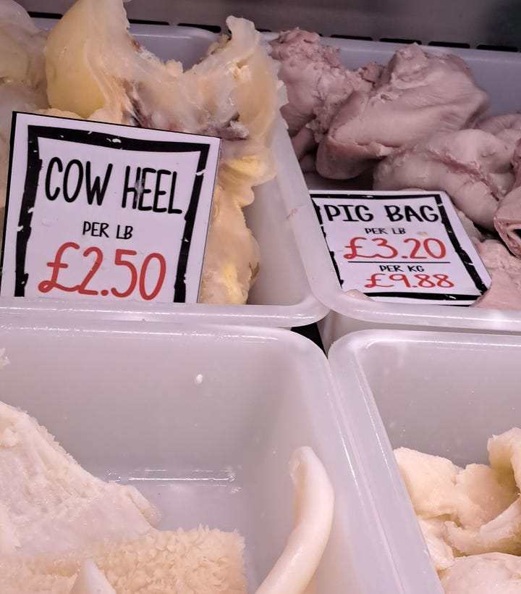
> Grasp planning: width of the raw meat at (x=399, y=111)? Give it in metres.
0.073
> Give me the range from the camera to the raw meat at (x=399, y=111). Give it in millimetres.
650
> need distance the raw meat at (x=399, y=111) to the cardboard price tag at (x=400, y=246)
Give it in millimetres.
99
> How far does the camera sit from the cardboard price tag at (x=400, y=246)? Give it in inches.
23.3
